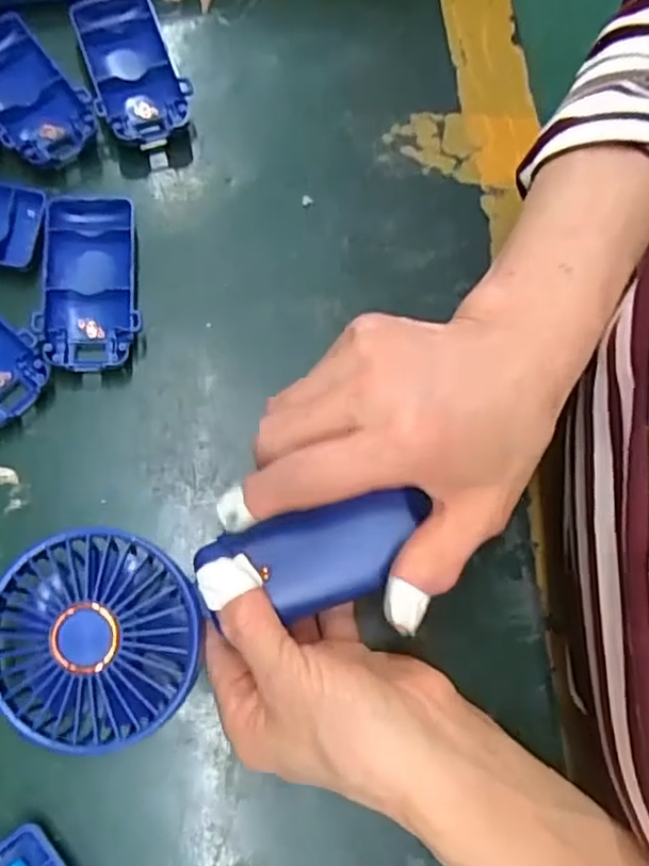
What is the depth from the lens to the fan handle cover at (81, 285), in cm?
34.6
